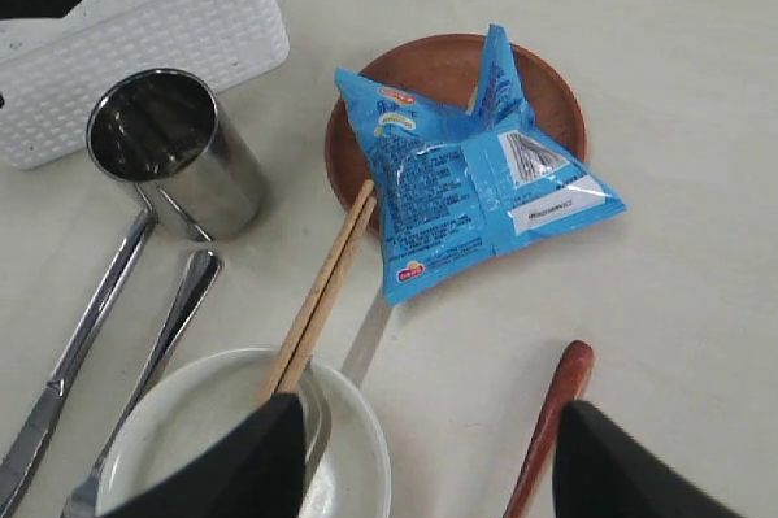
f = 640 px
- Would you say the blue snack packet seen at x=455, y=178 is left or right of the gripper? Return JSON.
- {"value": "right"}
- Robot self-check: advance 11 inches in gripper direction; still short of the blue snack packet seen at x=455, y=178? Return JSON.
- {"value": false}
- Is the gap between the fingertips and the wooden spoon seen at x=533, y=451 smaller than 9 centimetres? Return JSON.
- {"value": false}
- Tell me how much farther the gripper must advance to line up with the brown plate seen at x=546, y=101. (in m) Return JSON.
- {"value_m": 0.292}
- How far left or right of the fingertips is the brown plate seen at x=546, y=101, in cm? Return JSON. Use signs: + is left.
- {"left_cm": -8.0}
